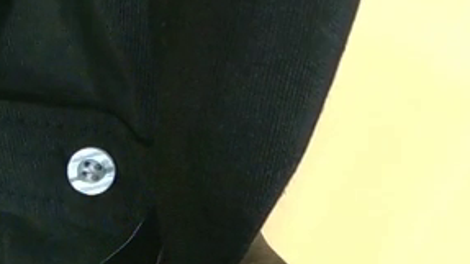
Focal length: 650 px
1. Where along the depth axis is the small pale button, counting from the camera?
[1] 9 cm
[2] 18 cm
2
